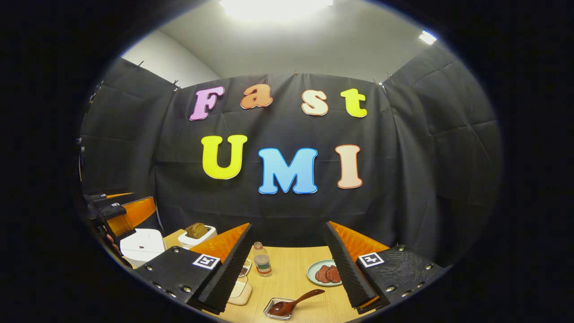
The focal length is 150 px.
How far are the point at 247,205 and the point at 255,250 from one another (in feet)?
1.295

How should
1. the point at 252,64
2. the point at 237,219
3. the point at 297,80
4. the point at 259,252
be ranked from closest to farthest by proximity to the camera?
the point at 259,252 → the point at 237,219 → the point at 297,80 → the point at 252,64

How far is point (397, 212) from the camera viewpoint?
706mm

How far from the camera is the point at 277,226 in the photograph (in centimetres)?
75.6

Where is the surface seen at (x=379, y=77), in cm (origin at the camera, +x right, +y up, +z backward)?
(166.9, 180.1, -175.4)

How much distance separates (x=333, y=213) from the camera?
76.3 cm

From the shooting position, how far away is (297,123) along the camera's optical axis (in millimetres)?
857

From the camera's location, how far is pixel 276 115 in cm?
85.8

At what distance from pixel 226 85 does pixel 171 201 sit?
1049 millimetres

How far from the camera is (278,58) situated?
1.662 m

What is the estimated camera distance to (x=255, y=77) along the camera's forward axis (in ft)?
2.966

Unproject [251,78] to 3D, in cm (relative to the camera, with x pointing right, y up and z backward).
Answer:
(-28.5, 75.1, -89.8)

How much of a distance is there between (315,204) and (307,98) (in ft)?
2.571

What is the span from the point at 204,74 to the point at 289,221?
259.0 cm

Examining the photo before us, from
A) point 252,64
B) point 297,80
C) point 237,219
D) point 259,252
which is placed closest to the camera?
point 259,252

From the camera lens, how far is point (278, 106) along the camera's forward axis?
869 mm

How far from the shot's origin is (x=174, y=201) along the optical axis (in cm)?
73.9

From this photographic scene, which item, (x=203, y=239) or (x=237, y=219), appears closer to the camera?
(x=203, y=239)

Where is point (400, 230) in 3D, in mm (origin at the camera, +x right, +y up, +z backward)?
(744, -499, -636)

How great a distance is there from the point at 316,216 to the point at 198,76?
254.1 cm

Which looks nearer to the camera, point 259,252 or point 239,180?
point 259,252

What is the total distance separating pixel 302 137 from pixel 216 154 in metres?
0.533

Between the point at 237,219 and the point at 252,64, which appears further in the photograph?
the point at 252,64
